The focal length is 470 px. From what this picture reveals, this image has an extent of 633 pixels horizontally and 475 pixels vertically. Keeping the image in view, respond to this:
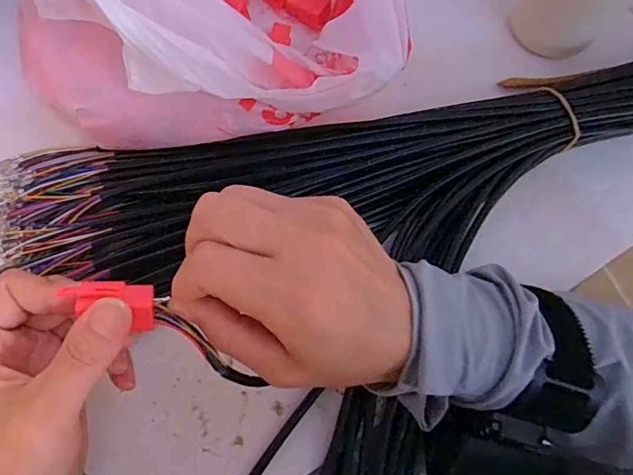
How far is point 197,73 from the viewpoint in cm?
24.5

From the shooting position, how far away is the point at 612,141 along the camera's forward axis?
346 mm

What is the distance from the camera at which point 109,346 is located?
17.4 centimetres

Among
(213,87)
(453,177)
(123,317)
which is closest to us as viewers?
(123,317)

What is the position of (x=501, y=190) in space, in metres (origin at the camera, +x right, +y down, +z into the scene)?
(0.115, -0.031, 0.316)

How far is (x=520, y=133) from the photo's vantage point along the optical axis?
31.6 centimetres

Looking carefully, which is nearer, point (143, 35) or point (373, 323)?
point (373, 323)

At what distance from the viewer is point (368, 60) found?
275 mm

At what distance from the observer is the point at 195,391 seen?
0.260 m

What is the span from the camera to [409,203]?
0.998 ft

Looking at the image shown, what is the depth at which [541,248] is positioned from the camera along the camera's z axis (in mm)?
331

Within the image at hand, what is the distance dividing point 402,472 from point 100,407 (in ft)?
0.545

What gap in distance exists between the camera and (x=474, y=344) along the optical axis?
0.220 m

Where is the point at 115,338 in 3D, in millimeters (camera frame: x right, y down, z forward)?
(-79, 39, 174)

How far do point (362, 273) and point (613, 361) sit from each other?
5.44 inches

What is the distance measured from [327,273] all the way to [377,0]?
0.207 m

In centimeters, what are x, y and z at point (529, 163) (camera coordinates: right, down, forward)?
(13.6, -4.9, 32.4)

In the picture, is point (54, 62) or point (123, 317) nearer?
point (123, 317)

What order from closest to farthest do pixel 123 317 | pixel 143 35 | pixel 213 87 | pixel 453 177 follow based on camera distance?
1. pixel 123 317
2. pixel 143 35
3. pixel 213 87
4. pixel 453 177

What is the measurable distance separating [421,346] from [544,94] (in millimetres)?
209

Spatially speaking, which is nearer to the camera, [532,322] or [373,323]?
[373,323]

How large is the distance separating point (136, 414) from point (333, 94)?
214mm

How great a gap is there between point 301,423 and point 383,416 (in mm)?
45
